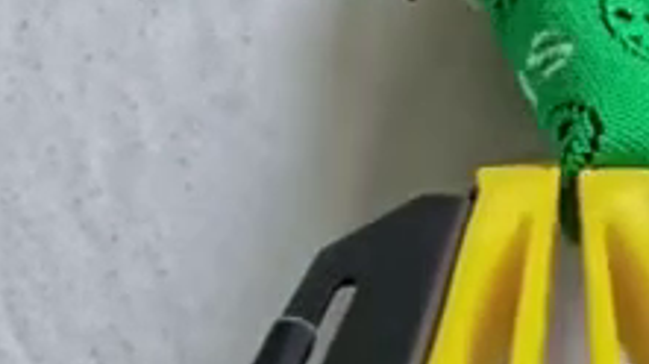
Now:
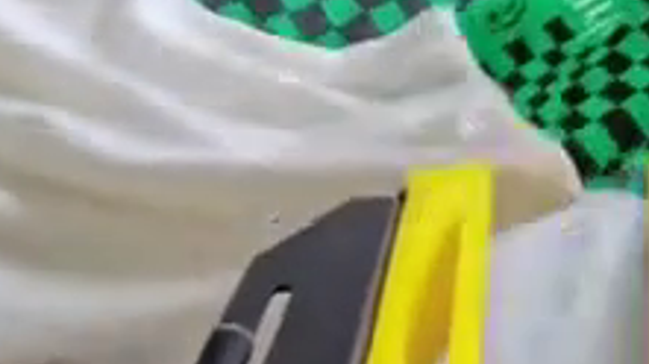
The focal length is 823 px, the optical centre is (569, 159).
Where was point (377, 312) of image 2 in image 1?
moved
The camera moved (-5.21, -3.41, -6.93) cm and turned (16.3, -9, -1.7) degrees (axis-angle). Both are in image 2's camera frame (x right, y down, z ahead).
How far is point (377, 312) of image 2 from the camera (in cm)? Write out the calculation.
Match in image 1: it moved, so can't triangulate
Depth: about 9.3 cm
